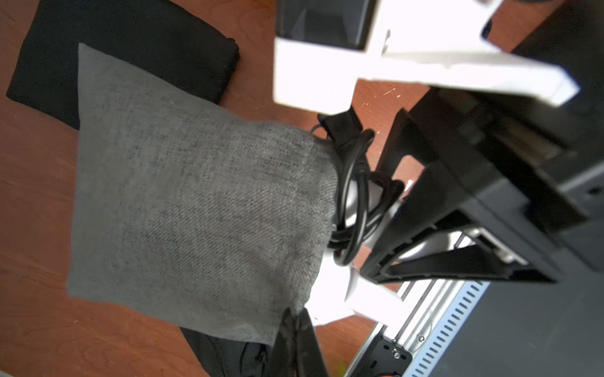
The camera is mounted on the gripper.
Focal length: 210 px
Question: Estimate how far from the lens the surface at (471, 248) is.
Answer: 0.106 m

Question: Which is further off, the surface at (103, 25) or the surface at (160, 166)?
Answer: the surface at (103, 25)

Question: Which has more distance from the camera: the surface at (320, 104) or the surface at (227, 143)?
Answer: the surface at (227, 143)

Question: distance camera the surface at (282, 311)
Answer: 0.097 m

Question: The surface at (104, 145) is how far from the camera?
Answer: 0.126 m

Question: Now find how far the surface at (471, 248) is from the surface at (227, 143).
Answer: 0.133 m

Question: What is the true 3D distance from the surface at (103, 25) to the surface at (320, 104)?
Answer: 0.379 m

